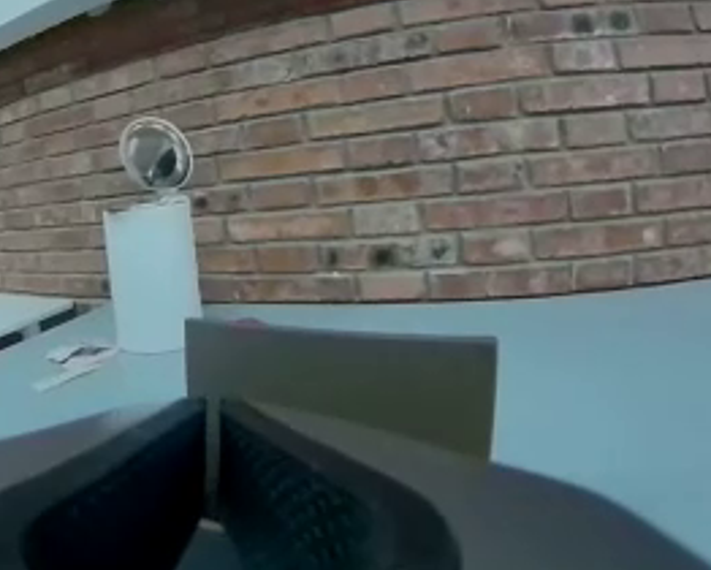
How far is the holder at pixel <367, 381> from where the picture was taken? Tell me briefly. Its depth is about 0.19 m.
Figure out whether the surface at <134, 229> or the surface at <530, 280> is nearer the camera. Tell me briefly. The surface at <134, 229>, by the look of it.
which is deeper the surface at <88, 253> or the surface at <161, 386>
Tell me briefly. Probably the surface at <88, 253>.
Estimate depth: the surface at <278, 66>. Tell me briefly. 0.64 m or so.
